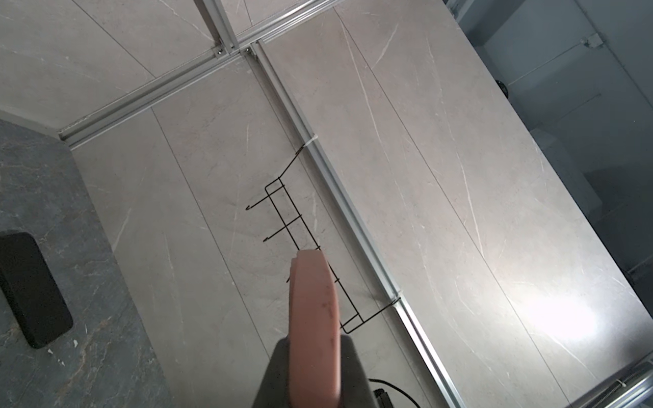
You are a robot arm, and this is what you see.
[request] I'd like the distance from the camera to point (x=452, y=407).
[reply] The camera is 74.4 cm from point (x=452, y=407).
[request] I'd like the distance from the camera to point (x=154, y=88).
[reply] The camera is 77.4 cm from point (x=154, y=88).
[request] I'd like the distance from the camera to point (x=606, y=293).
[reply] The camera is 78.3 cm from point (x=606, y=293).
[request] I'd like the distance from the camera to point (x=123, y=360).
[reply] The camera is 60.1 cm from point (x=123, y=360).
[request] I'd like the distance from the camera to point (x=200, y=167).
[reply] The camera is 79.4 cm from point (x=200, y=167).
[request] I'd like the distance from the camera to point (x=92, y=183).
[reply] The camera is 77.3 cm from point (x=92, y=183).
